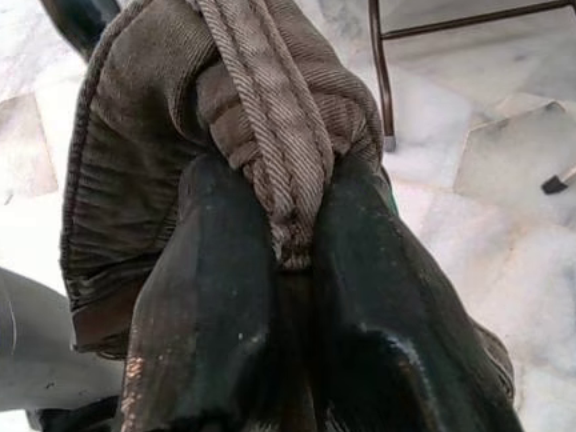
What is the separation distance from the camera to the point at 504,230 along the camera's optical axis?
950 mm

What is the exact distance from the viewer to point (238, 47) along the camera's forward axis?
7.6cm

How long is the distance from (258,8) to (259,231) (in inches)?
1.49

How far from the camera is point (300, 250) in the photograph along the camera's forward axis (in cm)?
6.7

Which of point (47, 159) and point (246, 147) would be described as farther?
point (47, 159)

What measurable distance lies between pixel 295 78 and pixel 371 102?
0.02 metres

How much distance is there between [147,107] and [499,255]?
926mm

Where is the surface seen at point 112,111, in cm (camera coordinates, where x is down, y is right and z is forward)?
(-1.9, -3.1, 9.3)

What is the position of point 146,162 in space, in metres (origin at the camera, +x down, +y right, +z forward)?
(-0.011, -0.028, 0.105)

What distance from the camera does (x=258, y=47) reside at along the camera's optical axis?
77mm

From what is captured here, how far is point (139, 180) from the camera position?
4.34 inches

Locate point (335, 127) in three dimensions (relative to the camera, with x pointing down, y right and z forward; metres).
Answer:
(-0.013, 0.007, 0.080)

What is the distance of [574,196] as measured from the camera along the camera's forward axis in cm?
97.8

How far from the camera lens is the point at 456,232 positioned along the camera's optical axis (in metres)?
0.95

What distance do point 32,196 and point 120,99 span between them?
1084mm

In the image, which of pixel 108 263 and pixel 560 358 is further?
pixel 560 358

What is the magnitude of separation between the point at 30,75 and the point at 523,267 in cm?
116.1

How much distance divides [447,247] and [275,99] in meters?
0.91

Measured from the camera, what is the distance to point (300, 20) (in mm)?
87

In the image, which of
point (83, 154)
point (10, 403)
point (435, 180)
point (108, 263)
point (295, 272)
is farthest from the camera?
point (435, 180)

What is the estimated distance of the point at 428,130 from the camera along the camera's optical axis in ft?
3.52

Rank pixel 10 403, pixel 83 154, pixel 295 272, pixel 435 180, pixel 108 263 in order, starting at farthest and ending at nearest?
pixel 435 180 → pixel 10 403 → pixel 108 263 → pixel 83 154 → pixel 295 272

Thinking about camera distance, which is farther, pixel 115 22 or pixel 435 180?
pixel 435 180
